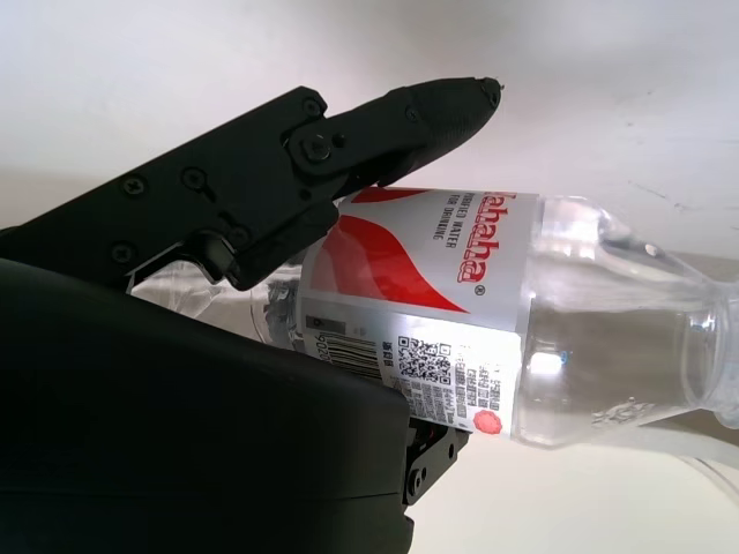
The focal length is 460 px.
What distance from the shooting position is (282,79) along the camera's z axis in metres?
0.25

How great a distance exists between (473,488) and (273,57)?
0.67 meters

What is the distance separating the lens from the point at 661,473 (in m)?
0.69

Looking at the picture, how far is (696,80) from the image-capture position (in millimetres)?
237

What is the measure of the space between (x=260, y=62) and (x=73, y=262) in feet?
0.68

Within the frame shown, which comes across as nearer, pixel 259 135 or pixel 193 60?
pixel 259 135

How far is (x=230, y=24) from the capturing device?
21.3cm

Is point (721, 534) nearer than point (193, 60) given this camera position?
No

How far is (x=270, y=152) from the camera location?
0.258ft

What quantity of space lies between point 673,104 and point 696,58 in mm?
41

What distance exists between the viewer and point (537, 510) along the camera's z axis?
0.69 metres

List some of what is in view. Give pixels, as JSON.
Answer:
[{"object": "red-and-white label", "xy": [445, 302]}]

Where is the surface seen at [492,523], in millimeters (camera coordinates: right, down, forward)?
(175, 379, 697)

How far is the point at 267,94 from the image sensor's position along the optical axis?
261 millimetres

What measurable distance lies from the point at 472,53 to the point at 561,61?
0.04m

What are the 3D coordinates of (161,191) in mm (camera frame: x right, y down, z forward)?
(-34, -14, 70)

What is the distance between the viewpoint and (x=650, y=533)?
0.69 metres

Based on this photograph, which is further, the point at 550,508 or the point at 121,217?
the point at 550,508
